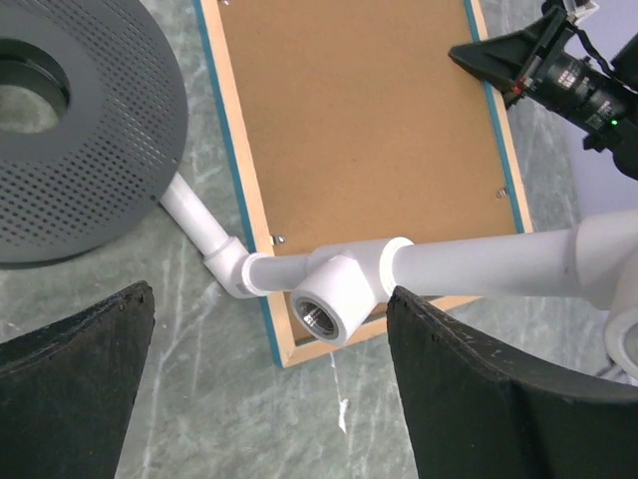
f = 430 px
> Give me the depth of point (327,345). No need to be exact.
0.39 meters
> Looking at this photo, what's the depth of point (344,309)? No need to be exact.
0.24 meters
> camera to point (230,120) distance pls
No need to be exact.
0.37 meters
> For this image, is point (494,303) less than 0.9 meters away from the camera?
yes
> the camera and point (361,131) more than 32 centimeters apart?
yes
